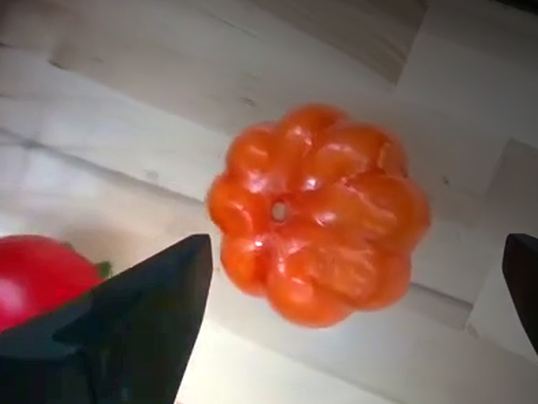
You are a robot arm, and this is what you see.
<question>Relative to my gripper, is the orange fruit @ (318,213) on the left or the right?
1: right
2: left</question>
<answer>2</answer>
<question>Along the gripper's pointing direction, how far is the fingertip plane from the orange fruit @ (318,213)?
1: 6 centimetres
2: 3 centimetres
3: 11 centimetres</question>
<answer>2</answer>
